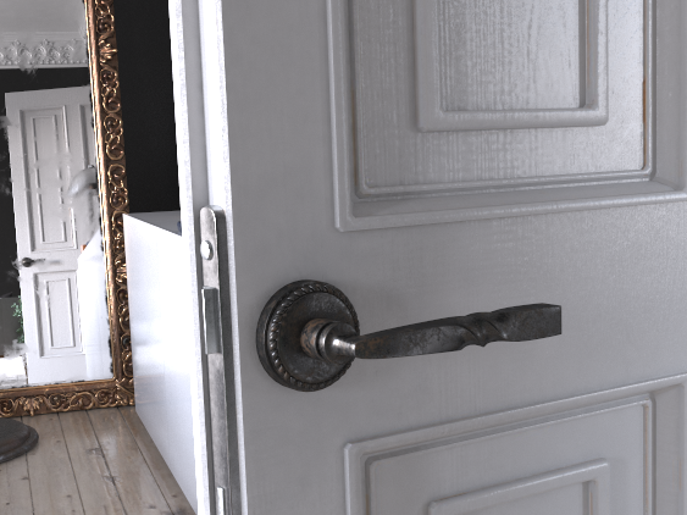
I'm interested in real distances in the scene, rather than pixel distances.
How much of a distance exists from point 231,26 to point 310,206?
0.44 feet

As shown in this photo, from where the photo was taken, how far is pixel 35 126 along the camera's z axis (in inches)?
187

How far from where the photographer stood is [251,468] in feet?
2.47

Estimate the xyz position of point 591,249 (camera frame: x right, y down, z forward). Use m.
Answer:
(0.21, -0.01, 0.92)

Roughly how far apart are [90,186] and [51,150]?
227mm

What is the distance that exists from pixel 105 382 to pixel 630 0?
13.6 ft

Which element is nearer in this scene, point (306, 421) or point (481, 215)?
point (306, 421)

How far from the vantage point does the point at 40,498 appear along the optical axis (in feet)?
11.7

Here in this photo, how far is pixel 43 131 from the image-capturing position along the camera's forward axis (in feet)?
15.6

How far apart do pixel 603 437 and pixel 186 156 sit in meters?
0.47

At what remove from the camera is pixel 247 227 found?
74cm

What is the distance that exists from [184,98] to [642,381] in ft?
1.59

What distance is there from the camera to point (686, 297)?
99cm

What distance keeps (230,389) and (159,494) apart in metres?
2.95

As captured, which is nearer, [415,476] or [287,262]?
[287,262]

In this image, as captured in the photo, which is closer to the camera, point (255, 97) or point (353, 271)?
point (255, 97)

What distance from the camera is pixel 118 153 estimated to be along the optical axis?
4847 millimetres

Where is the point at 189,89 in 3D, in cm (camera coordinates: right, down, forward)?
(-11, -11, 74)

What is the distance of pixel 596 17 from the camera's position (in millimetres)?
919

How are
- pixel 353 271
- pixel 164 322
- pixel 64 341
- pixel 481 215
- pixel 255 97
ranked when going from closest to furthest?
pixel 255 97 < pixel 353 271 < pixel 481 215 < pixel 164 322 < pixel 64 341

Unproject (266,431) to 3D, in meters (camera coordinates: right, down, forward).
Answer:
(-0.05, 0.12, 0.76)

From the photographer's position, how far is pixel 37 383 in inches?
186

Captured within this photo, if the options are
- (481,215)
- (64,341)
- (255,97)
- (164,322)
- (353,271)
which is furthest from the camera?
(64,341)
